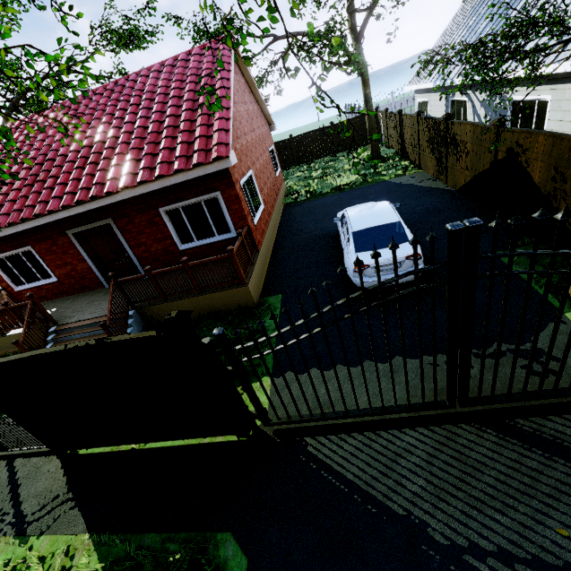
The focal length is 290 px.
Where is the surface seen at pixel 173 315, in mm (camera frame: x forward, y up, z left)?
(3508, -370, 1370)

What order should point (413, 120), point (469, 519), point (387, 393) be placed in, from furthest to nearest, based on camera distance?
point (413, 120)
point (387, 393)
point (469, 519)

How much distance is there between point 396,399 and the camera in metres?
4.25

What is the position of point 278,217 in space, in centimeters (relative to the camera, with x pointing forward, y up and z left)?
(1343, 320, 34)

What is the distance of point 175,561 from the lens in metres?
3.66

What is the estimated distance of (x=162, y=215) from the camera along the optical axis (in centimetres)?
874

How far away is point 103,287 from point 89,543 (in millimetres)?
8178

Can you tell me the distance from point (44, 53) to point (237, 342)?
5922 millimetres

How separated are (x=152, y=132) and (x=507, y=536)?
11.0 m

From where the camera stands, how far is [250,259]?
27.6 ft

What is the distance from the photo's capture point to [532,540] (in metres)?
2.98

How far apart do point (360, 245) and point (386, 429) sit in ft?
13.7

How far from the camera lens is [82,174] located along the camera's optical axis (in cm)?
870

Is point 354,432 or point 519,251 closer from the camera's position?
point 519,251

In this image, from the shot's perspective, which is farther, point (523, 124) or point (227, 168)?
point (523, 124)

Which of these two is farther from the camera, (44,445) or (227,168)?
(227,168)

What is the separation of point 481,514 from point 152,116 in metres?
11.5

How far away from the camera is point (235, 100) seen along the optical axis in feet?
32.7

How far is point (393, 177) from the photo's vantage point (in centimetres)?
1425

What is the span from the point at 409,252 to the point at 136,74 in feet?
39.3

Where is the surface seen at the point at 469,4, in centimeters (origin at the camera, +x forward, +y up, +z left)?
(1479, 1452, -947)

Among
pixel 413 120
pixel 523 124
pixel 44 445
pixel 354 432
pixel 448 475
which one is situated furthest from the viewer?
pixel 413 120

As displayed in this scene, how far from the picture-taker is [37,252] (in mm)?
9833
